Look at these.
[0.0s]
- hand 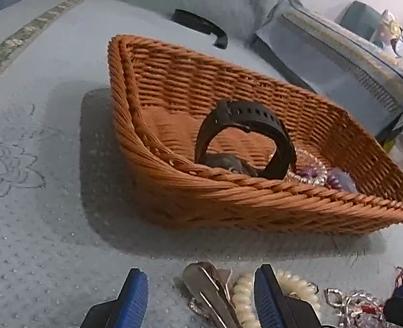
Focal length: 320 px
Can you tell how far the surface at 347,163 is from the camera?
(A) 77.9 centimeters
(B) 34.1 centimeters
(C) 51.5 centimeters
(B) 34.1 centimeters
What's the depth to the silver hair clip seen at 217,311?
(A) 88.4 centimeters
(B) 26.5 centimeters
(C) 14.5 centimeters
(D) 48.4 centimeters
(C) 14.5 centimeters
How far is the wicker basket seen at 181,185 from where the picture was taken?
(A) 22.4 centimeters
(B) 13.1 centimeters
(B) 13.1 centimeters
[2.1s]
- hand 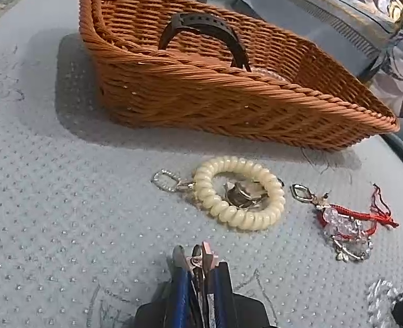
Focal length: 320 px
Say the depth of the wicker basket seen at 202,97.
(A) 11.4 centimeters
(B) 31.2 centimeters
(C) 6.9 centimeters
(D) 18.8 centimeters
(D) 18.8 centimeters
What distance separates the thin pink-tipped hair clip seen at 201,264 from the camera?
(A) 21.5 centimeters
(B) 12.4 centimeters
(B) 12.4 centimeters
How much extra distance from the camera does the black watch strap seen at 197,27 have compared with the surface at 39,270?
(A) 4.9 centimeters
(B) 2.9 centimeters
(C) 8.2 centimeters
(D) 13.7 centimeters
(C) 8.2 centimeters
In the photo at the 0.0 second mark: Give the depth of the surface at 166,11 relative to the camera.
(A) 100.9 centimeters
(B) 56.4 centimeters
(A) 100.9 centimeters
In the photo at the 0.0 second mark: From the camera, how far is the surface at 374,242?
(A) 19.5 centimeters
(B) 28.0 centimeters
(B) 28.0 centimeters
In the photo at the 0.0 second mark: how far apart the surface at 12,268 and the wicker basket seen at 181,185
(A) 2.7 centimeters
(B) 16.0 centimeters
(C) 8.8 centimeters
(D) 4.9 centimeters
(C) 8.8 centimeters
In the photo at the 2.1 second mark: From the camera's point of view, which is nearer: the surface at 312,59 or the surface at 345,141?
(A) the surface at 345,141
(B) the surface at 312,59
(A) the surface at 345,141
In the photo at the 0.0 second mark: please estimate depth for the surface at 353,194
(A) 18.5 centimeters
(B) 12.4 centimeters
(A) 18.5 centimeters
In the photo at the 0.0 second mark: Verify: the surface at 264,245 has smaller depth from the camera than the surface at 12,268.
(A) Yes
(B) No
(B) No
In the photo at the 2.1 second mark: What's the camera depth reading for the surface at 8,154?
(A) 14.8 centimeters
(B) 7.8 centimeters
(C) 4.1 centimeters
(A) 14.8 centimeters
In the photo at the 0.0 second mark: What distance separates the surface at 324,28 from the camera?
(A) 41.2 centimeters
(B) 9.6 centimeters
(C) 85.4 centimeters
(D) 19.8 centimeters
(C) 85.4 centimeters
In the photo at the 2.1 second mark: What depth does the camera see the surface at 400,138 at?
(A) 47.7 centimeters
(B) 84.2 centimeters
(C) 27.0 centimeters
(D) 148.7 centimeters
(A) 47.7 centimeters
